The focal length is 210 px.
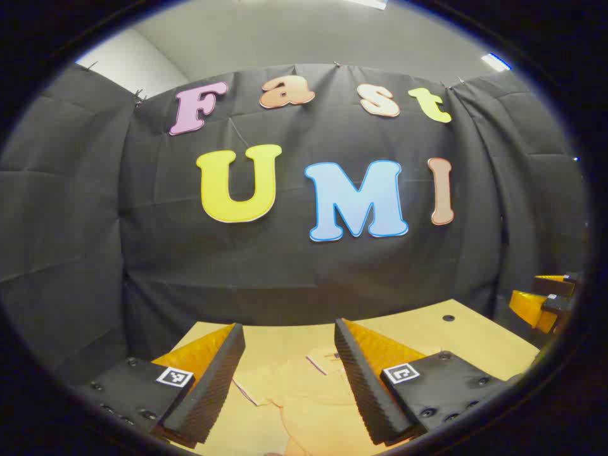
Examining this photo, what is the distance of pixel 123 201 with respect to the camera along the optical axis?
2.463 feet

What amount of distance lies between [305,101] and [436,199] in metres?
0.899

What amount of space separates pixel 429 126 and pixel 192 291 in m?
1.705

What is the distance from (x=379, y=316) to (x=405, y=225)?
0.485 m

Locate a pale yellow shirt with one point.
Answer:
(297, 395)

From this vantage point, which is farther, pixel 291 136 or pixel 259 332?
pixel 291 136

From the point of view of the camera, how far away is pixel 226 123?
86.4 centimetres

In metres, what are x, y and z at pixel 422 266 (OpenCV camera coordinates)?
(0.564, 0.203, 0.823)

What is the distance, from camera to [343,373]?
0.412m

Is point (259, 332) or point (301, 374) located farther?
point (259, 332)

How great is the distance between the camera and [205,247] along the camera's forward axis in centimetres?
78.2

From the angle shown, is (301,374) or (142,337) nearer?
(301,374)

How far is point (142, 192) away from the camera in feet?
2.534

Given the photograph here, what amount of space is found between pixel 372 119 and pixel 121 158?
1490 millimetres

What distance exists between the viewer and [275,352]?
54.6 cm

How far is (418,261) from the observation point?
2.701 feet

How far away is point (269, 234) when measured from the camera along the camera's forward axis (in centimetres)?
80.8

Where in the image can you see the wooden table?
(452,339)

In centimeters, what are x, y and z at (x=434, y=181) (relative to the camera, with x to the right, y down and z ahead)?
(69.6, -28.0, 89.0)
